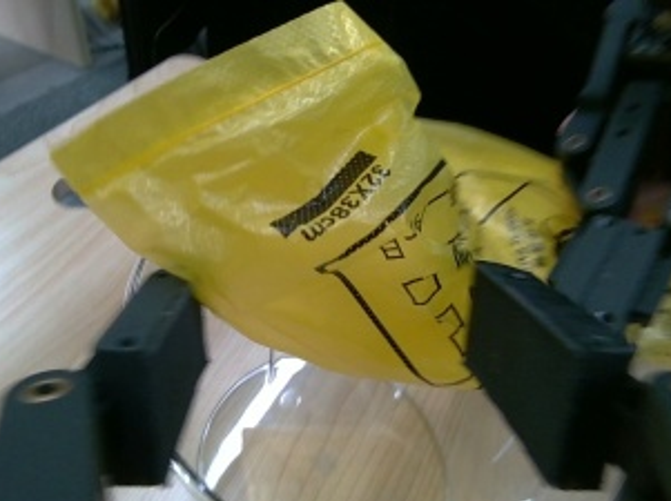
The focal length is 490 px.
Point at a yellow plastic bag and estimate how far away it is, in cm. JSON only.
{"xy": [266, 174], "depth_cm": 8.8}
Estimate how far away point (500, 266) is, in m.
0.098
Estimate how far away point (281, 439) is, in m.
0.281
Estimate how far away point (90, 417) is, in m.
0.062
